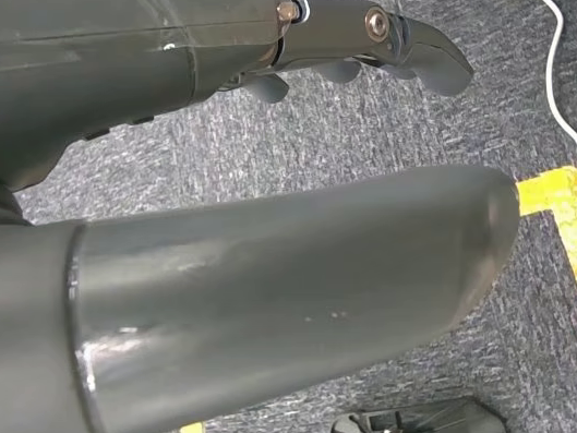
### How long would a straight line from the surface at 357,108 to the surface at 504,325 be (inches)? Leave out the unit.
23.4

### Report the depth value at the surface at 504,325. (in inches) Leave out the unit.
35.5

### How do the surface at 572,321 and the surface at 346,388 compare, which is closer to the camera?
surface at 572,321

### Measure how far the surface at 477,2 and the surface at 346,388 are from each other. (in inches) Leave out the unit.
36.5

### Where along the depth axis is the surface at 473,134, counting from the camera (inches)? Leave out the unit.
38.0

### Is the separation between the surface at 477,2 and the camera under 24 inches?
No.

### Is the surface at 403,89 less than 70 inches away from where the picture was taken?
Yes.

